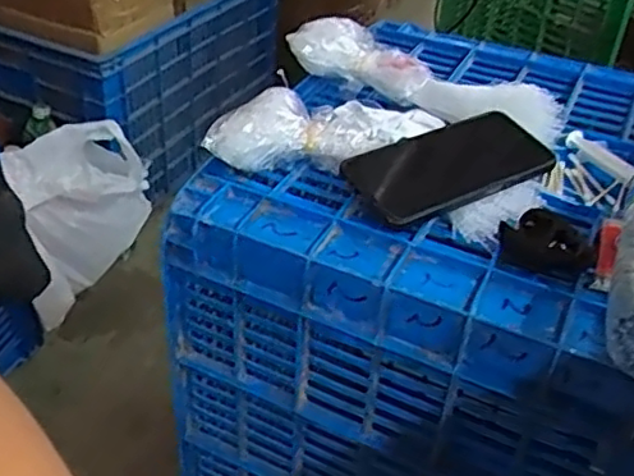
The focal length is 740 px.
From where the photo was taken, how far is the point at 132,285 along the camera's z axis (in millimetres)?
1575

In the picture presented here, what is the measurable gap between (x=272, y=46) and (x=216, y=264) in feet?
4.745

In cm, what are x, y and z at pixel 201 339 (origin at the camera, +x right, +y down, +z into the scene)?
(-9.8, 8.6, 63.3)

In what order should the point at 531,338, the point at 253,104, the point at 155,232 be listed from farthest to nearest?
the point at 155,232 → the point at 253,104 → the point at 531,338

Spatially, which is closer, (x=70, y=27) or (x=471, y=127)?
(x=471, y=127)

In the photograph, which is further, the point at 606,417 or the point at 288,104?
the point at 288,104

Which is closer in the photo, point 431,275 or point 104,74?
point 431,275

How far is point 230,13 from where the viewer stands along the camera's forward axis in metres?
1.790

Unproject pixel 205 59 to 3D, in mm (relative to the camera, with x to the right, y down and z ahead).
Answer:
(-261, -417, 1754)

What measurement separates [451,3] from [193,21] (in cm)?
58.5

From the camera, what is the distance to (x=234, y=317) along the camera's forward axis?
596mm

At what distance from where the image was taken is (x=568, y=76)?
0.768 m

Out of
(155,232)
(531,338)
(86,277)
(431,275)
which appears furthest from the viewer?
(155,232)

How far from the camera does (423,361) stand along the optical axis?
0.514 meters

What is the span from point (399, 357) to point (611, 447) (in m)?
0.152

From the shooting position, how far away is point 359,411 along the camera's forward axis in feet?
1.923

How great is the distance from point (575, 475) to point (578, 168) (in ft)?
0.850

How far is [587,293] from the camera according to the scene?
0.499m

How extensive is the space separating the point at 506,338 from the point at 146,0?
1.227 m

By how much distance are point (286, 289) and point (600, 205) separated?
10.17 inches

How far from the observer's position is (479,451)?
54.4 cm

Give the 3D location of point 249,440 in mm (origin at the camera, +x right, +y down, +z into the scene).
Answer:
(-62, 186, 688)

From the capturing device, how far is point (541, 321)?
477mm
